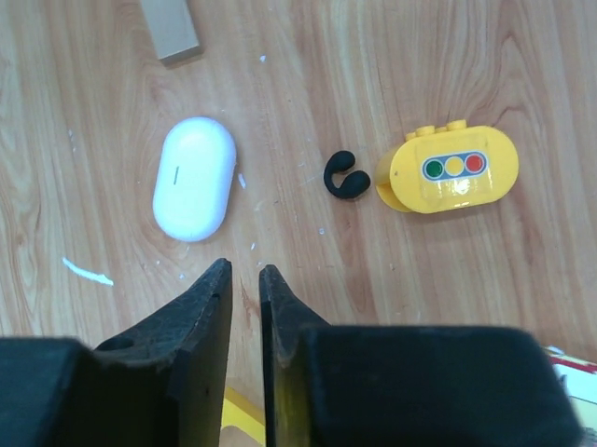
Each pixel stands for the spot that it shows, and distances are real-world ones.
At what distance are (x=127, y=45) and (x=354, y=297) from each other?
196mm

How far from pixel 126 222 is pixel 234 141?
0.259 feet

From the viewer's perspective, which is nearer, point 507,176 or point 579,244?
point 507,176

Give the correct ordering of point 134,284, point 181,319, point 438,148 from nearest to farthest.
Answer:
point 181,319 → point 438,148 → point 134,284

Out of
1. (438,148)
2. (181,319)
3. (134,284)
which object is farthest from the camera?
(134,284)

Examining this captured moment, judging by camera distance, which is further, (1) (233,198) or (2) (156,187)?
(1) (233,198)

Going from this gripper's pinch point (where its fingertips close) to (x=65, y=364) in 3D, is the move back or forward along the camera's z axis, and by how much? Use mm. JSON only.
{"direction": "back", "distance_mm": 115}

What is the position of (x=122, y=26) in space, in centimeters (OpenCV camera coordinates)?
(-10.1, -11.4, 22.0)

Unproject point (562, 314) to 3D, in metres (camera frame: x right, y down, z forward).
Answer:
(0.151, 0.052, 0.244)

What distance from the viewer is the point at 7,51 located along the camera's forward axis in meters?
0.216

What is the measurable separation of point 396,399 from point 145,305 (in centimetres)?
22.3

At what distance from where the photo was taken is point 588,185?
24.1 centimetres

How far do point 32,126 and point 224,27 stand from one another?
0.414 feet

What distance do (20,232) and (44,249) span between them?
0.057 ft

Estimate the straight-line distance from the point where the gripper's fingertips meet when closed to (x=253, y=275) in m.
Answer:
0.085

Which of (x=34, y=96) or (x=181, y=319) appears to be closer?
(x=181, y=319)

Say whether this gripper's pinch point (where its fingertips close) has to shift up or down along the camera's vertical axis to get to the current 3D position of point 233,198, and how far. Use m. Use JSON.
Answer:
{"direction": "up", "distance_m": 0.031}

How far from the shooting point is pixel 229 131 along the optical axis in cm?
22.6

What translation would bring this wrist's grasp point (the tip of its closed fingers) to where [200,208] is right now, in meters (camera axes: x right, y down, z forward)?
(-0.031, -0.025, 0.057)

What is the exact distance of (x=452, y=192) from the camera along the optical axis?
0.203m

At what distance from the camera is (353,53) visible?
229mm

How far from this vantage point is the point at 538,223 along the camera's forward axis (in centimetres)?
24.0

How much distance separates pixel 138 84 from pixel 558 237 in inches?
10.07

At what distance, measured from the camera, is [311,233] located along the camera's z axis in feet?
0.762

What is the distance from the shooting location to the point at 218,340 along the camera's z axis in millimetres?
111

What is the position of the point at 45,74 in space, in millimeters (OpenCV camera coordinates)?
(-148, -87, 218)

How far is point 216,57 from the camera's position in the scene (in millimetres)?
224
